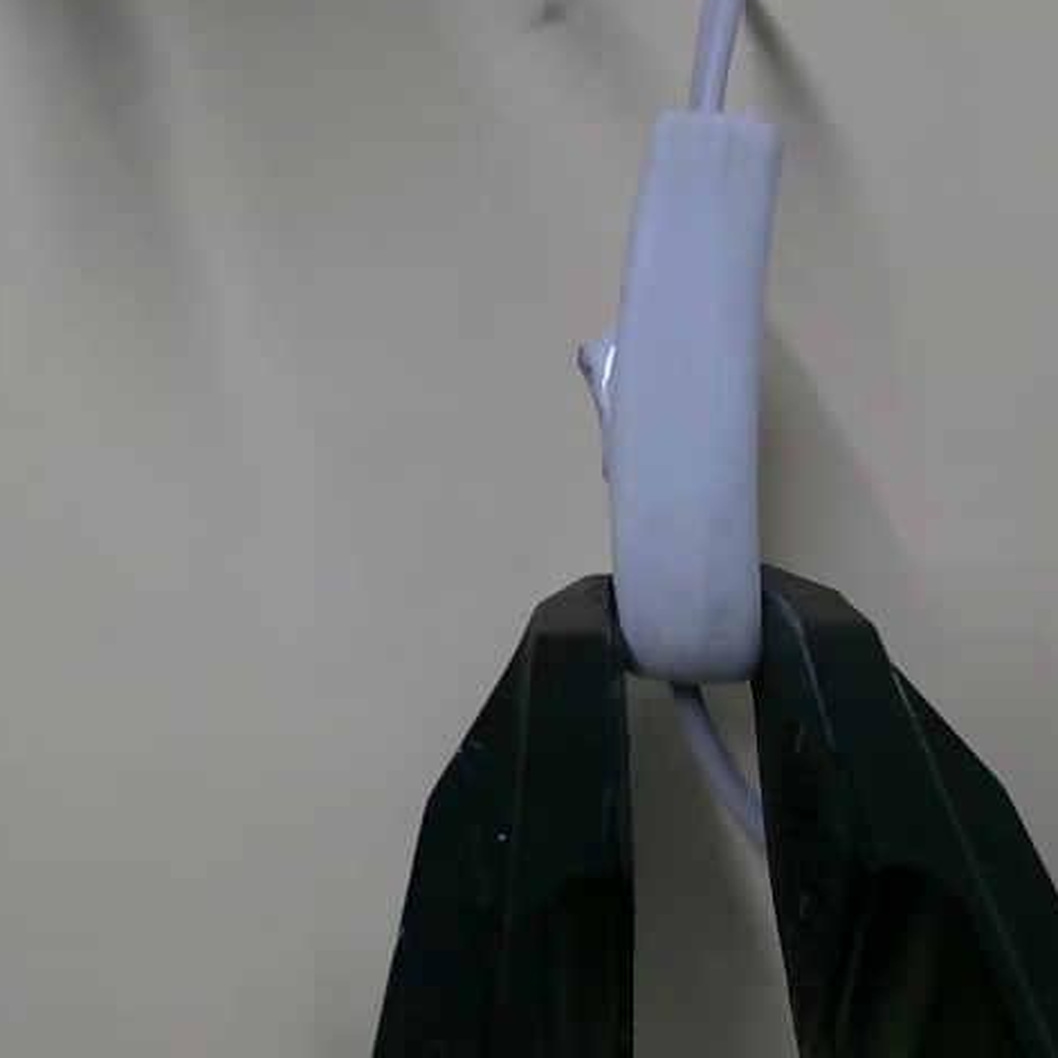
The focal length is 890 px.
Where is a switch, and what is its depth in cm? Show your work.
Position in the image: (688, 382)
Opposite edges: (664, 676), (685, 113)
Apparent size = sqrt((685 - 664)**2 + (676 - 113)**2) = 563 px
Physical size ~ 5.6 cm
Depth = focal length * physical size / apparent size = 890 * 5.6 / 563 = 8.9 cm
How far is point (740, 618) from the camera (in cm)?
8.2
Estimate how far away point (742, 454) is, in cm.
8.3
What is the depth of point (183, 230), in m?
0.15
